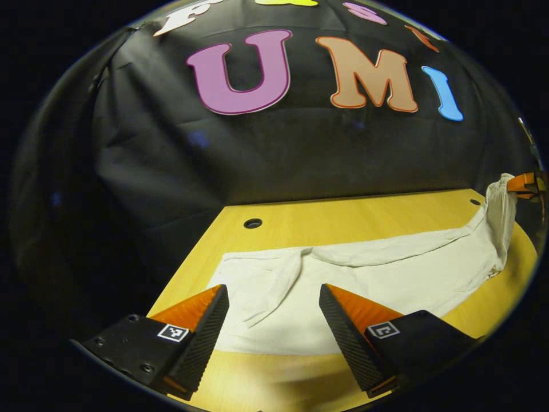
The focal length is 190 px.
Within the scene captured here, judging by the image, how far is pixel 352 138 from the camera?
46.4 cm

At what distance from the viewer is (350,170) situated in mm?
514

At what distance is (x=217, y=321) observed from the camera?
9.8 centimetres

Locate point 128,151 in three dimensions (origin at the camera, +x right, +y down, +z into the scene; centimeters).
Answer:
(-48.9, -21.3, 44.7)

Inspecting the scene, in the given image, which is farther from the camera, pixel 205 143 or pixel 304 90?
pixel 205 143

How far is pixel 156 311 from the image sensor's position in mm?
224

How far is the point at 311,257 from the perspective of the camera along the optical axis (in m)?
0.315

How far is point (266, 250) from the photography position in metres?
0.377

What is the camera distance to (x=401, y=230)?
14.25 inches

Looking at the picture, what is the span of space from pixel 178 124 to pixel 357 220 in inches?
23.24

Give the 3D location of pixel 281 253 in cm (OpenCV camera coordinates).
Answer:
(1.5, 10.9, 36.1)

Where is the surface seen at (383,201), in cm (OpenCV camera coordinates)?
(34.4, -1.7, 50.6)

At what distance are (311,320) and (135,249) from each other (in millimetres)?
660

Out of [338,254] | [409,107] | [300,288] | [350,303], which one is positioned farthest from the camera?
[409,107]

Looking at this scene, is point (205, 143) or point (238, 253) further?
point (205, 143)

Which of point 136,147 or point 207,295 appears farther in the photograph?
point 136,147

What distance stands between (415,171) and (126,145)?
991 mm

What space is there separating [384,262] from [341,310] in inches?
9.66

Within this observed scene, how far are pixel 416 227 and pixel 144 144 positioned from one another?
0.827 metres

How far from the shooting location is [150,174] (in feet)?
1.628

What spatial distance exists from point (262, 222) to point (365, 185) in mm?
348

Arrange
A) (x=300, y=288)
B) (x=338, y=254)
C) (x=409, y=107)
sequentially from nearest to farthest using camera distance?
(x=300, y=288) < (x=338, y=254) < (x=409, y=107)

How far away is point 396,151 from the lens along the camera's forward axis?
0.466 meters
